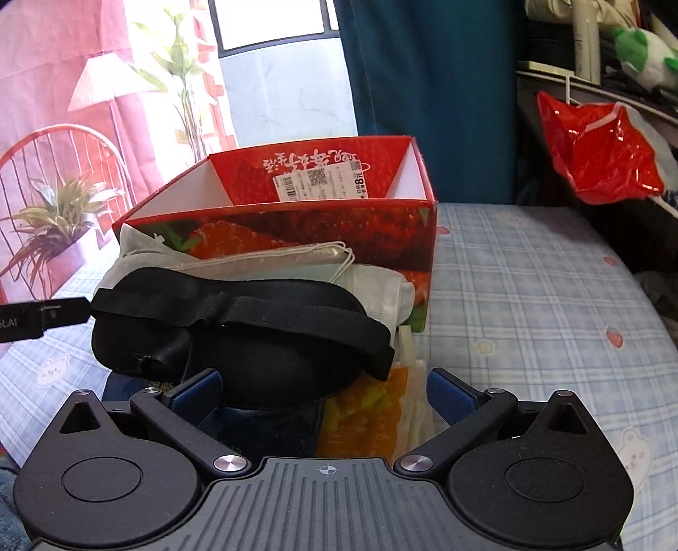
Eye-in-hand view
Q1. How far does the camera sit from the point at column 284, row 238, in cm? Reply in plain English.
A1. The point at column 284, row 238 sits 24.3 centimeters from the camera.

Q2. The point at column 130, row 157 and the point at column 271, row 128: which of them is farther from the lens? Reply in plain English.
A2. Depth comparison of the point at column 130, row 157 and the point at column 271, row 128: the farther is the point at column 271, row 128.

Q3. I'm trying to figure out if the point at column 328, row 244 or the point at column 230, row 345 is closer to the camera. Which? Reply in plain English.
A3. Between the point at column 328, row 244 and the point at column 230, row 345, the one that comes first in depth is the point at column 230, row 345.

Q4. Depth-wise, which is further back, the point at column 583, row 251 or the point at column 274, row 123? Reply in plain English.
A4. Comparing the point at column 583, row 251 with the point at column 274, row 123, the object at greater depth is the point at column 274, row 123.

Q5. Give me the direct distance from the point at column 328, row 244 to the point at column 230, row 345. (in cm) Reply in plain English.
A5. The Euclidean distance from the point at column 328, row 244 to the point at column 230, row 345 measures 10.1 centimeters.

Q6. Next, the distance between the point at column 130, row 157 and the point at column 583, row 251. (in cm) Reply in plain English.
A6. The segment joining the point at column 130, row 157 and the point at column 583, row 251 has a length of 92.6 centimeters.

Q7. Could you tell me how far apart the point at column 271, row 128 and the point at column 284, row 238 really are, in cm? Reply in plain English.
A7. In the real scene, the point at column 271, row 128 and the point at column 284, row 238 are separated by 193.0 centimeters, point to point.

